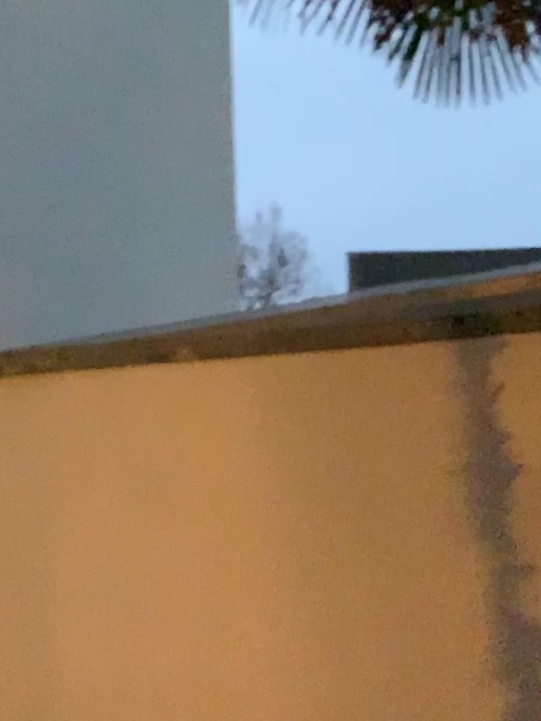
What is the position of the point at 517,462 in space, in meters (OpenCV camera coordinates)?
(0.80, 0.33, 4.05)

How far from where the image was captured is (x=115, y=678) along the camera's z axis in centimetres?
415

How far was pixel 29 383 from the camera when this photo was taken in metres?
4.43

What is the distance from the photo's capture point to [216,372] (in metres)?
4.30

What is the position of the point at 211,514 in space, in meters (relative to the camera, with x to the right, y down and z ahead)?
(-0.21, 0.53, 4.23)

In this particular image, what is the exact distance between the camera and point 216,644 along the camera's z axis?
413cm

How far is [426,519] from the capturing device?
4.08m

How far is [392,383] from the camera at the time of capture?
4185mm

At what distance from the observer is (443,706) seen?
3.92 metres

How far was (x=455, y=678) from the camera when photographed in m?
3.94

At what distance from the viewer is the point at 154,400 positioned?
434 centimetres
